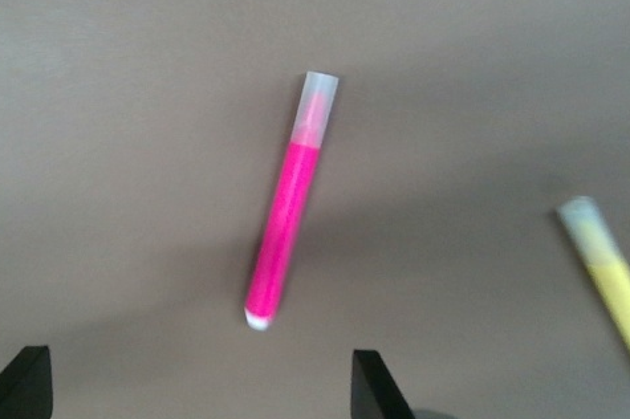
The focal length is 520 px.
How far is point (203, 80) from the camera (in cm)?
25.7
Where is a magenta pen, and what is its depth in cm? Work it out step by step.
Pixel: (318, 90)
Opposite edges: (255, 327), (323, 74)
Span in pixels = √((323 − 255)² + (327 − 74)²) = 262 px
Actual span ≈ 13.6 cm
Distance = focal length × actual span / span in pixels = 520 × 13.6 / 262 = 27.0 cm
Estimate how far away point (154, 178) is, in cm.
26.5
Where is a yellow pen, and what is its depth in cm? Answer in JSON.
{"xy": [610, 272], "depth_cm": 26.8}
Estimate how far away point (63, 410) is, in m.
0.29
